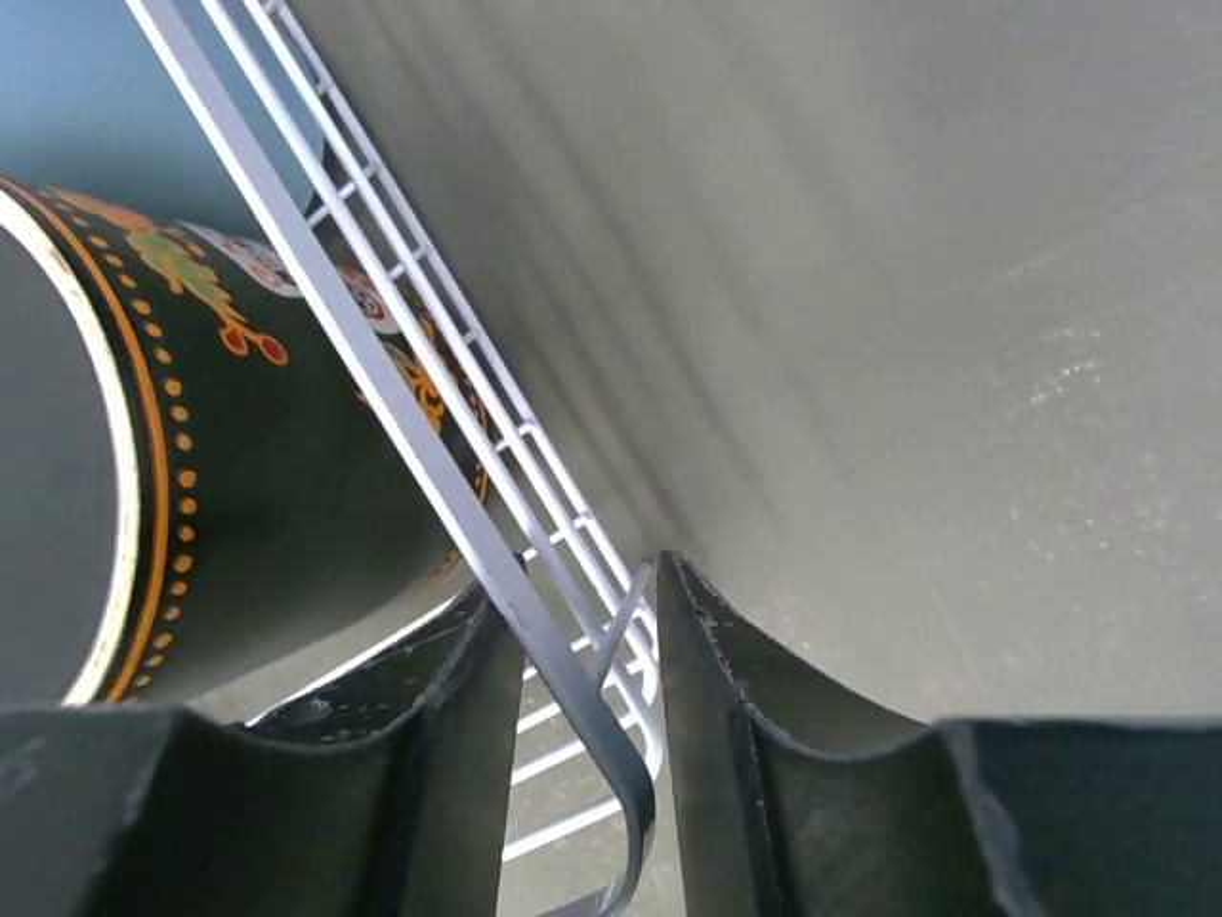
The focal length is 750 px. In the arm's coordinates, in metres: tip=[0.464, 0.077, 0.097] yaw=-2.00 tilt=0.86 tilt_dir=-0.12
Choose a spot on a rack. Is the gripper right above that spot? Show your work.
Rack: pixel (575, 543)
Where the gripper would land: (679, 518)
Gap right in the image ≈ -0.024 m
Gap up in the image ≈ -0.005 m
Image right, in the arm's axes = (cos(yaw), sin(yaw)) = (cos(-2.00), sin(-2.00)) = (-0.416, -0.909)
Image up, in the arm's axes = (-sin(yaw), cos(yaw)) = (0.909, -0.416)
Move = gap right × image right + gap up × image up = -0.024 × (-0.416, -0.909) + (-0.005) × (0.909, -0.416) = (0.005, 0.024) m
New position = tip + move = (0.464, 0.077) + (0.005, 0.024) = (0.469, 0.101) m
Distance to move = √(0.005² + 0.024²) = 0.025 m
Lined up (within 0.02 m)? 0.025 ≥ 0.02, so no
